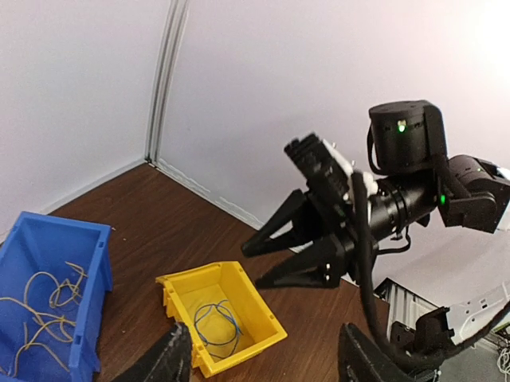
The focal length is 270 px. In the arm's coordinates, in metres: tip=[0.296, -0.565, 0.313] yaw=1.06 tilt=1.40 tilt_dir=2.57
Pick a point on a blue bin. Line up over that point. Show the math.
Blue bin: pixel (92, 295)
Going straight down, the gripper lands: below the picture
Gap right in the picture ~ -0.148 m
Gap up in the picture ~ 0.098 m
Picture right, in the arm's axes = (cos(yaw), sin(yaw)) = (cos(1.06), sin(1.06)) = (0.489, 0.872)
Picture up, in the arm's axes = (-sin(yaw), cos(yaw)) = (-0.872, 0.489)
Move = gap right * picture right + gap up * picture up = -0.148 * (0.489, 0.872) + 0.098 * (-0.872, 0.489) = (-0.158, -0.081) m
Target = tip + move = (0.296, -0.565) + (-0.158, -0.081) = (0.138, -0.646) m
Length of the move = sqrt((-0.158)**2 + (-0.081)**2) = 0.178 m
Already lined up (within 0.02 m)? 0.178 >= 0.02, so no
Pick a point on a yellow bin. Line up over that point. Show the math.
Yellow bin: pixel (259, 305)
Going straight down, the gripper lands: below the picture
Gap right in the picture ~ 0.064 m
Gap up in the picture ~ 0.164 m
Picture right, in the arm's axes = (cos(yaw), sin(yaw)) = (cos(1.06), sin(1.06)) = (0.489, 0.872)
Picture up, in the arm's axes = (-sin(yaw), cos(yaw)) = (-0.872, 0.489)
Move = gap right * picture right + gap up * picture up = 0.064 * (0.489, 0.872) + 0.164 * (-0.872, 0.489) = (-0.112, 0.136) m
Target = tip + move = (0.296, -0.565) + (-0.112, 0.136) = (0.184, -0.429) m
Length of the move = sqrt((-0.112)**2 + 0.136**2) = 0.176 m
Already lined up (within 0.02 m)? 0.176 >= 0.02, so no
